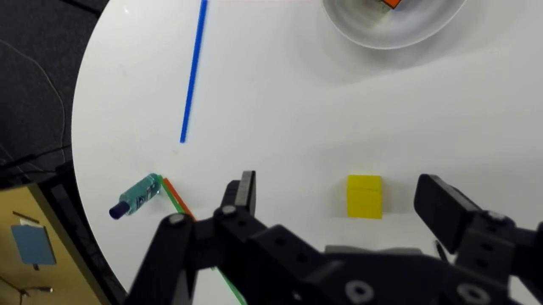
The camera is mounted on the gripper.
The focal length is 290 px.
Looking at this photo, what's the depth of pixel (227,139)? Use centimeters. It's about 52.8 centimeters away.
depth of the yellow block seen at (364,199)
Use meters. 0.434 meters.
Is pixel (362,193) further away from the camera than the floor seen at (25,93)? no
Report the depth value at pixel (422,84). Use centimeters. Looks like 39.9 centimeters.
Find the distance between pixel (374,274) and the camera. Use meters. Close to 0.078 meters.
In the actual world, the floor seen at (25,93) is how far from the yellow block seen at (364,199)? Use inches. Somewhere around 84.1 inches.
